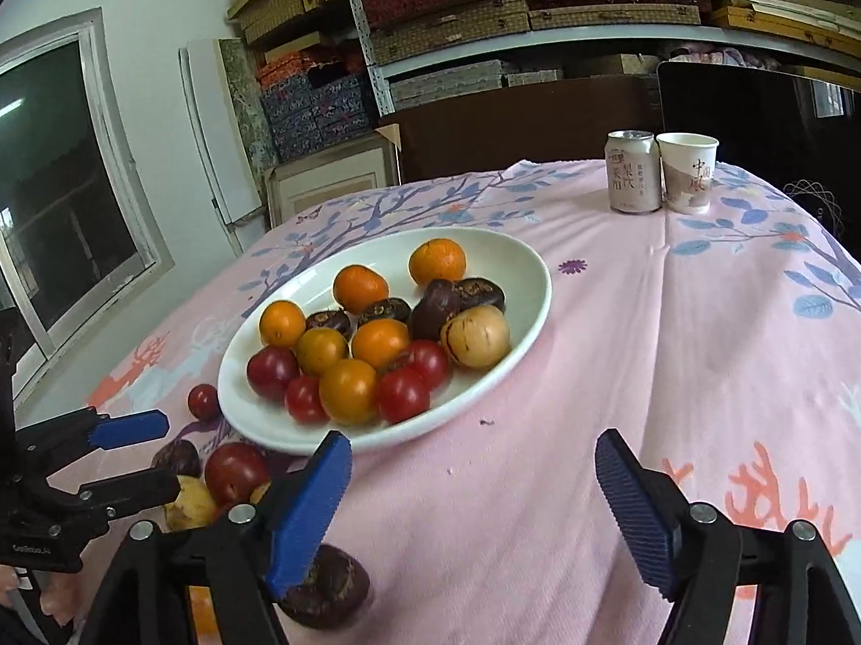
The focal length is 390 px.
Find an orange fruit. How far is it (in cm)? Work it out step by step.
Pixel: (439, 256)
Edge pixels: (408, 264), (466, 257)
Size in the image = √((466 − 408)² + (264 − 257)²) = 58 px
Real size ≈ 4.6 cm
Depth = focal length × real size ÷ size in the image = 390 × 4.6 ÷ 58 = 30.9 cm
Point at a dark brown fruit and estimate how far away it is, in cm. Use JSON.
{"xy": [474, 290], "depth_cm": 27.0}
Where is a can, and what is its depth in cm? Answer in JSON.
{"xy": [631, 154], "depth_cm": 36.1}
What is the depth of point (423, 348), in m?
0.221
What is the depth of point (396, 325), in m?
0.240
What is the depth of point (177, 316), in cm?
43.9
